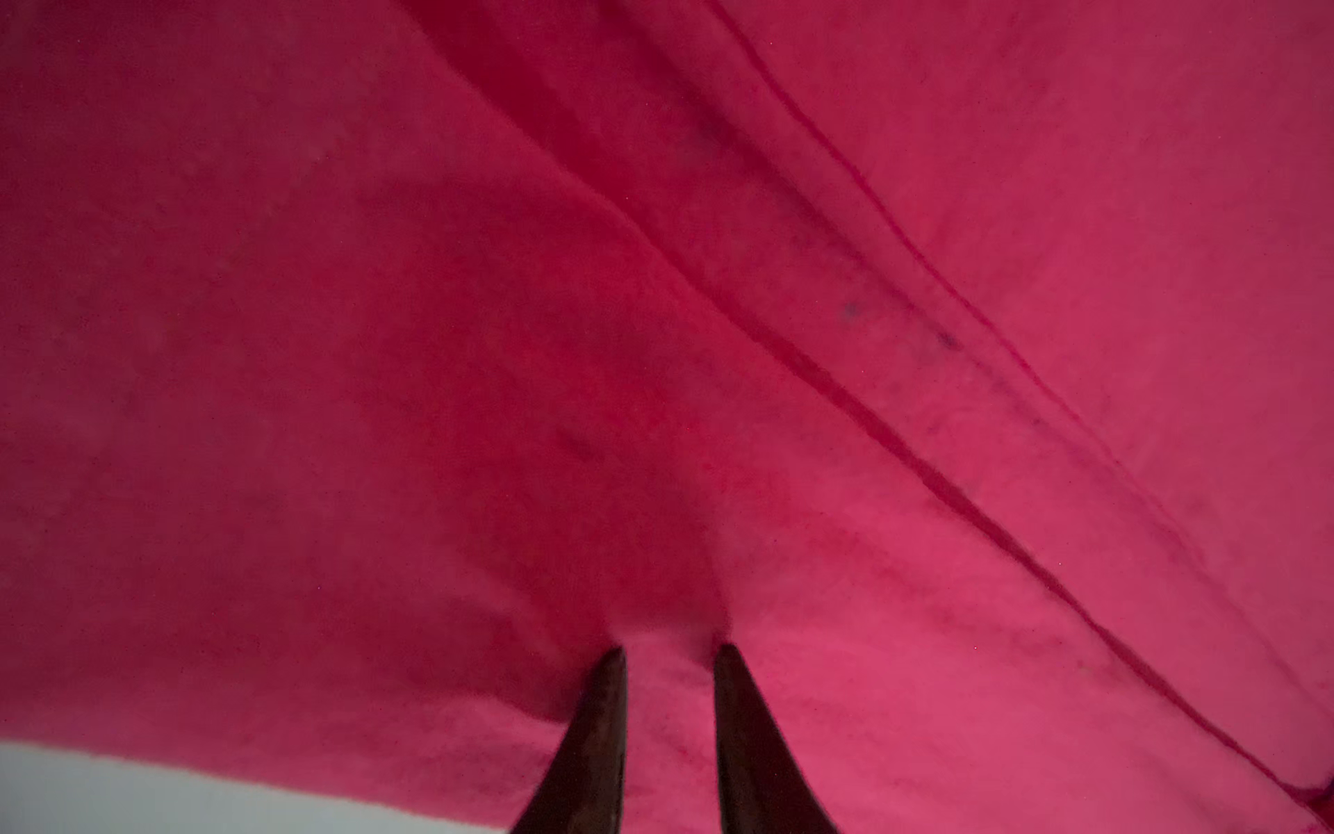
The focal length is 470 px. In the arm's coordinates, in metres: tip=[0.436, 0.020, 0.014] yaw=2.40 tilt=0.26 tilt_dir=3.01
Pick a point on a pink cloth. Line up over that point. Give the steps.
Pink cloth: at (506, 362)
Going straight down, the gripper lands at: (660, 659)
Offset right in the image ≈ -0.025 m
Offset up in the image ≈ 0.060 m
Image right, in the arm's axes = (cos(yaw), sin(yaw)) = (cos(2.40), sin(2.40)) = (-0.737, 0.675)
Image up, in the arm's axes = (-sin(yaw), cos(yaw)) = (-0.675, -0.737)
Move = offset right * image right + offset up * image up = -0.025 * (-0.737, 0.675) + 0.060 * (-0.675, -0.737) = (-0.022, -0.061) m
Goal = tip + move = (0.436, 0.020) + (-0.022, -0.061) = (0.414, -0.041) m
Length of the move = sqrt((-0.022)^2 + (-0.061)^2) = 0.065 m
Lined up to begin with (within 0.02 m)? 0.065 >= 0.02, so no
